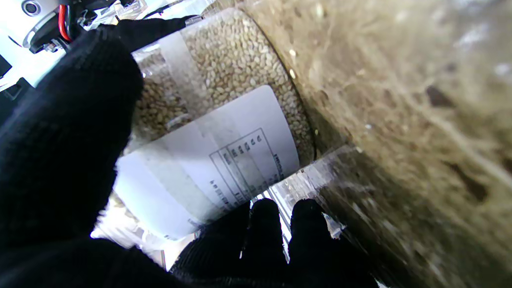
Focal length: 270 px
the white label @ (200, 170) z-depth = 8.9 centimeters
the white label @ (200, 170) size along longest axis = 6.1 centimeters
